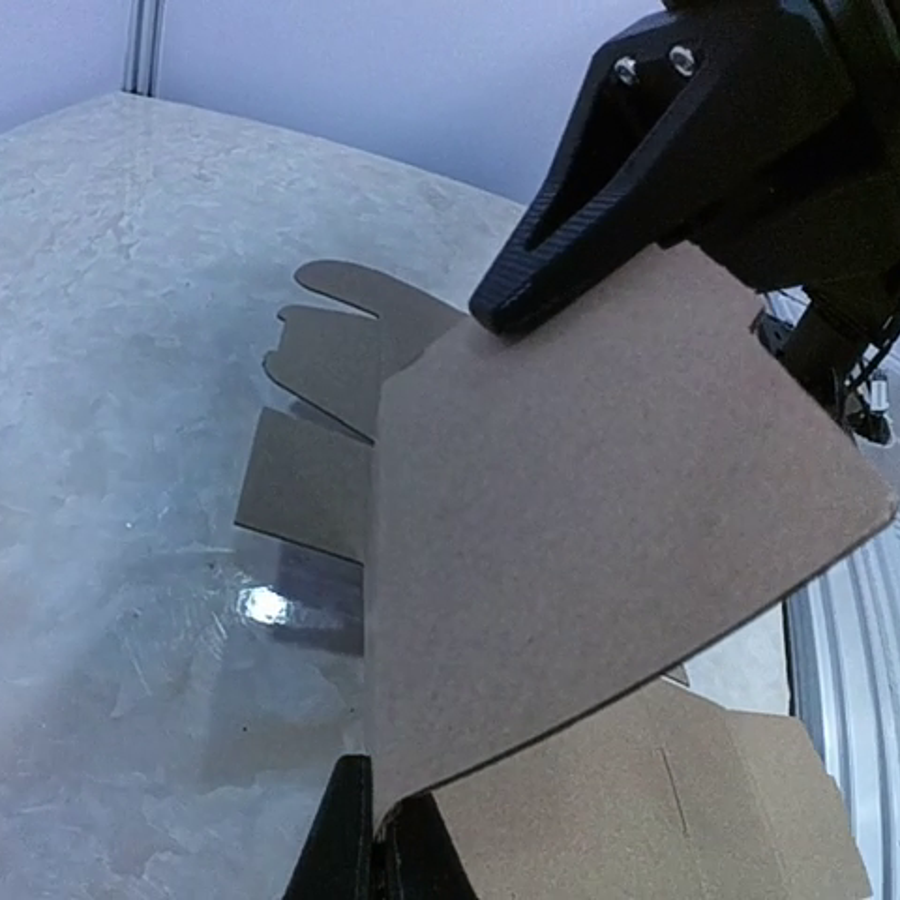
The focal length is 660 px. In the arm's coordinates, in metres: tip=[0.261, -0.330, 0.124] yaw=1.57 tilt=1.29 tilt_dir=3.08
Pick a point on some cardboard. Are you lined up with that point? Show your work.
Cardboard: pixel (674, 797)
Where the gripper would land if it went straight down: (373, 778)
Error right in the picture ≈ 0.130 m
Error up in the picture ≈ 0.024 m (measured in the arm's xy plane; from this camera angle, the point appears below the landing spot)
Picture right, in the arm's axes = (cos(yaw), sin(yaw)) = (cos(1.57), sin(1.57)) = (0.001, 1.000)
Picture up, in the arm's axes = (-sin(yaw), cos(yaw)) = (-1.000, 0.001)
Move = error right × picture right + error up × picture up = 0.130 × (0.001, 1.000) + 0.024 × (-1.000, 0.001) = (-0.024, 0.130) m
Goal = tip + move = (0.261, -0.330) + (-0.024, 0.130) = (0.237, -0.200) m
Length of the move = √((-0.024)² + 0.130²) = 0.132 m
Lined up (within 0.02 m)? 0.132 ≥ 0.02, so no
